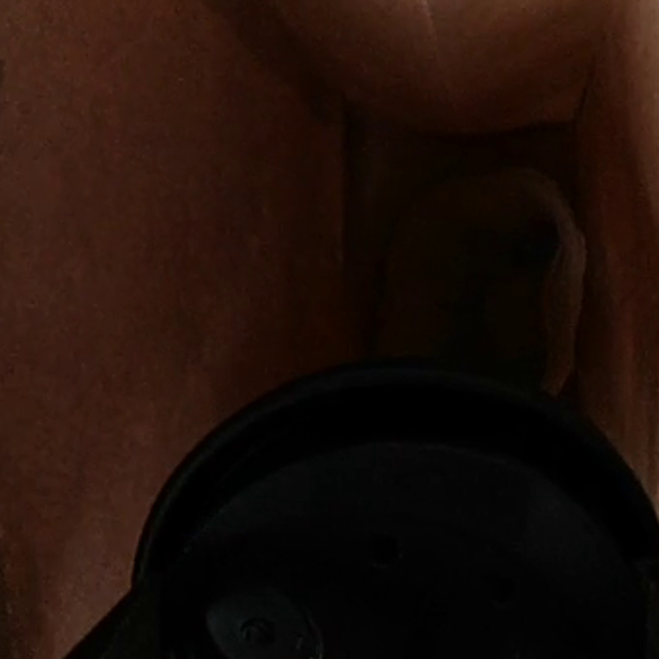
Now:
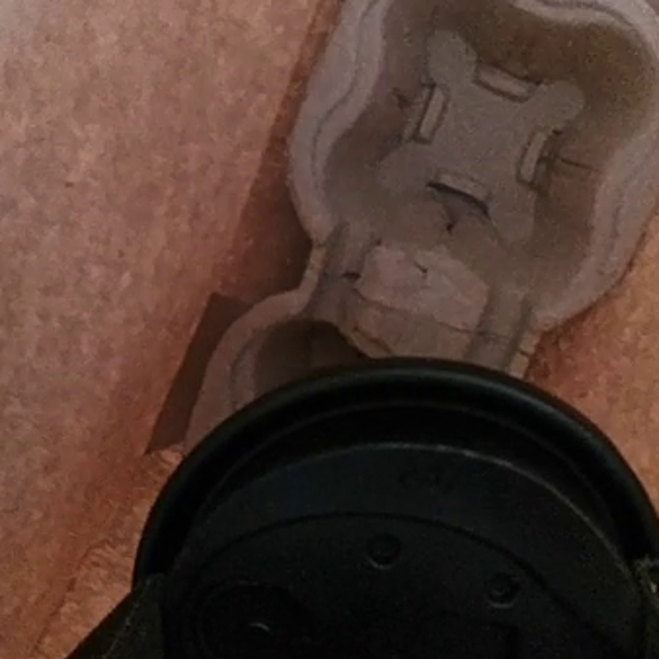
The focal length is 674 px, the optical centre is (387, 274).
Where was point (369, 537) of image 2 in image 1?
moved
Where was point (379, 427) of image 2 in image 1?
on the gripper
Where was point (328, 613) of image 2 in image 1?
moved
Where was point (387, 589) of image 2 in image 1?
moved
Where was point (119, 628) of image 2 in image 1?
on the gripper
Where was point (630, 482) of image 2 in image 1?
on the gripper
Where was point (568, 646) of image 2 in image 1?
on the gripper
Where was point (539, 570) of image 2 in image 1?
moved
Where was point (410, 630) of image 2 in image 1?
moved
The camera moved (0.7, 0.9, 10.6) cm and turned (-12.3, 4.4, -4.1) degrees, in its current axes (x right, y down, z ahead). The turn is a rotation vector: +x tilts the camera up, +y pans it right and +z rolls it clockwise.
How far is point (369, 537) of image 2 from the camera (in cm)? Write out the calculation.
Match in image 1: it moved, so can't triangulate
Depth ≈ 8.0 cm
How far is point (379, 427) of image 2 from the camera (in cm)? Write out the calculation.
Match in image 1: it moves with the camera, so can't triangulate
Depth ≈ 8.8 cm
